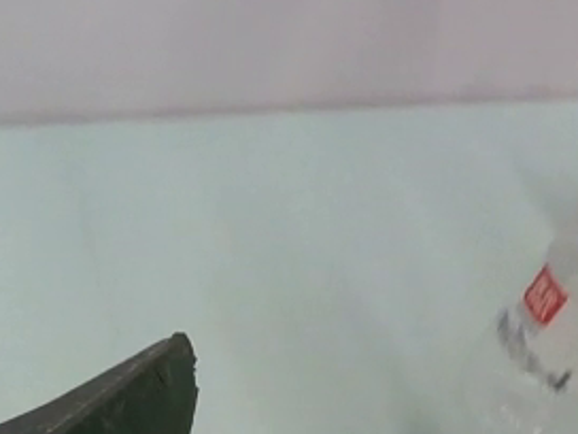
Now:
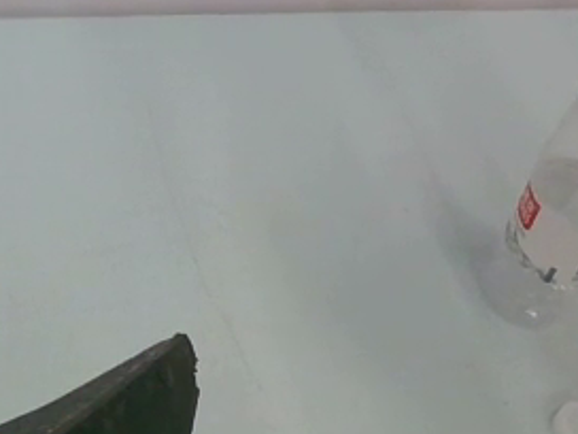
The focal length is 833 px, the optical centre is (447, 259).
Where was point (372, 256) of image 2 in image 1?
[305, 348]
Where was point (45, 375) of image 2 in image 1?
out of view
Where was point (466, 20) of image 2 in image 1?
[391, 117]
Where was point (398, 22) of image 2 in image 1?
[326, 121]
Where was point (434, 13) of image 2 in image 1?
[360, 112]
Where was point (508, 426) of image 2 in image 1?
out of view
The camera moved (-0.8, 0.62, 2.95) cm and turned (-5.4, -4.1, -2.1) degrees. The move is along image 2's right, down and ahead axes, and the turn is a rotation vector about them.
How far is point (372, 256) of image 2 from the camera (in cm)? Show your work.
Match in image 1: (305, 348)
Lens distortion: small
Without the rotation = (305, 348) rotated by (5.4, 4.1, 2.1) degrees = (365, 265)
Parallax in y = 265 - 256 = 9 px, too small to triangulate
Depth by eye ~ 56.5 cm
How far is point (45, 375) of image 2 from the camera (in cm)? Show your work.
Match in image 1: out of view, so can't triangulate
Depth by eye ~ 44.9 cm
